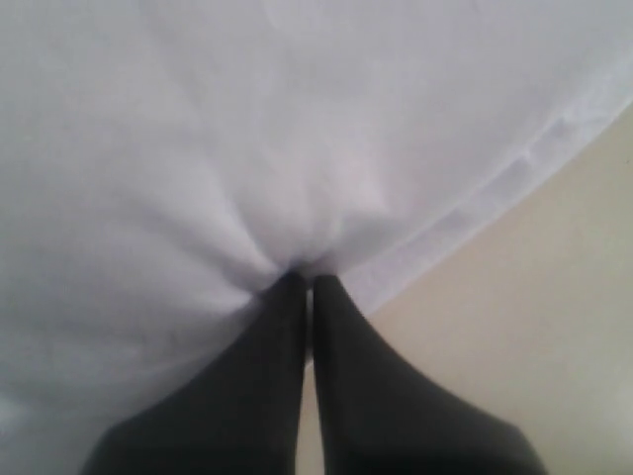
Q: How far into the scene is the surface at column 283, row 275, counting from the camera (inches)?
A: Somewhere near 5.1 in.
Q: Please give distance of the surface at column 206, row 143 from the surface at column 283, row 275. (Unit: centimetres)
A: They're about 4.0 cm apart.
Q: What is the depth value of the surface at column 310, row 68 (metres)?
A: Depth: 0.120 m.
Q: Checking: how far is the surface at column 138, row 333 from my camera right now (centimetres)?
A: That's 11.5 cm.
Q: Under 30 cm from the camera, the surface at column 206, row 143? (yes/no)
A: yes
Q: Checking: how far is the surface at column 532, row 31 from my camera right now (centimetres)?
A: The camera is 14.6 cm from the surface at column 532, row 31.
